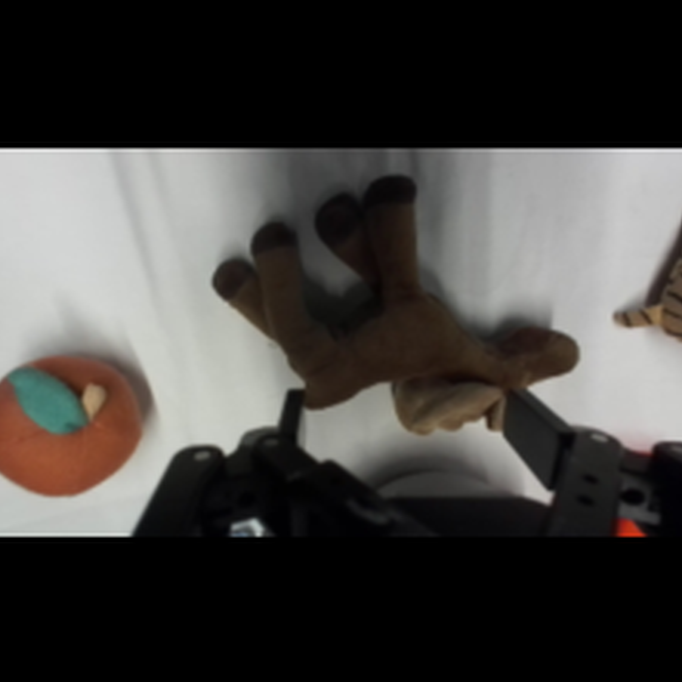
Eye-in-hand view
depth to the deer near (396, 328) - 22.2 centimeters
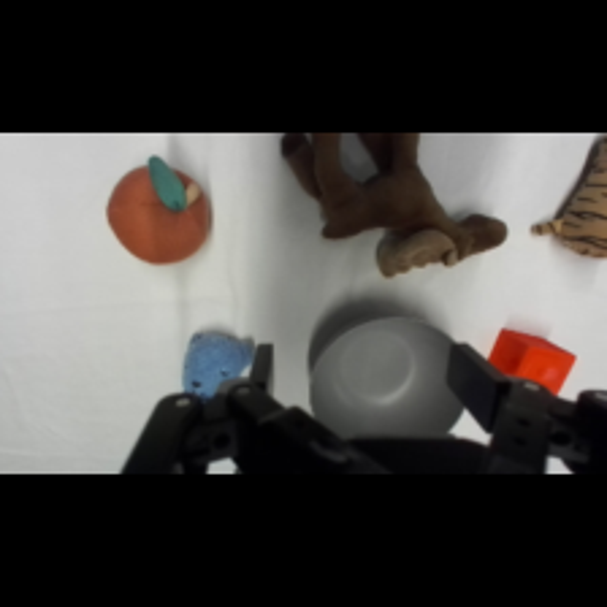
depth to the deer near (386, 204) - 31.1 centimeters
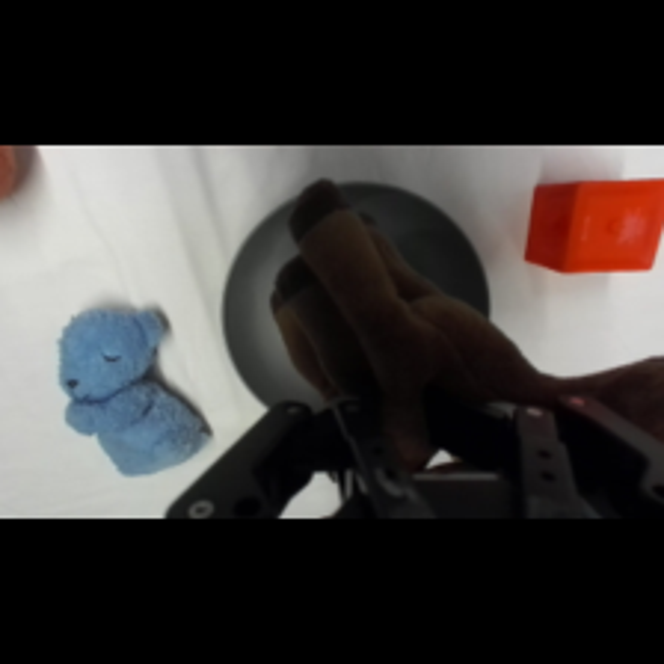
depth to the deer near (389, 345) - 12.4 centimeters
